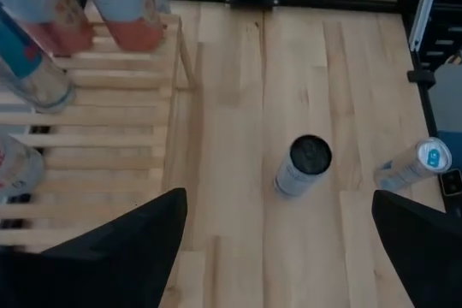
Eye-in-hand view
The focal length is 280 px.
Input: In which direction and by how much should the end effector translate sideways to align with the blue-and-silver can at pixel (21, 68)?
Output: 23.8 centimetres to the left
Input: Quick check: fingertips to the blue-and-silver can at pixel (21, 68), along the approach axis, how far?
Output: 17.5 centimetres
